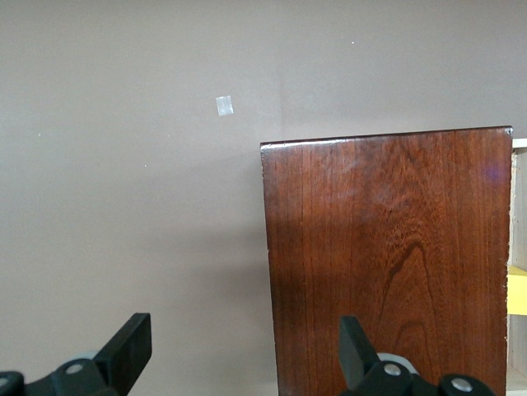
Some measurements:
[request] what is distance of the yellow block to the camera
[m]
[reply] 0.375 meters.
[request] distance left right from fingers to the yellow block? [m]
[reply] 0.305 meters to the right.
